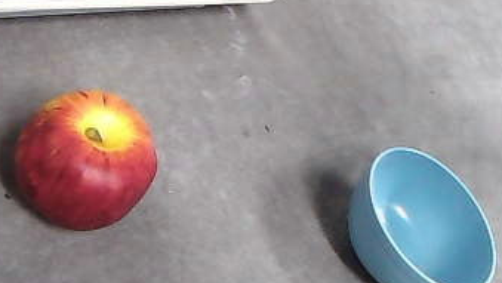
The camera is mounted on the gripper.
Out of the blue bowl located at x=419, y=230 and the apple, the wider one in real life is the blue bowl.
Vertical direction in the photo, the apple to the blue bowl located at x=419, y=230: down.
Pushing the blue bowl located at x=419, y=230 to the apple moves it, in depth from the camera, closer
Which way the apple moves to reach the blue bowl located at x=419, y=230, left or right in the image: right.
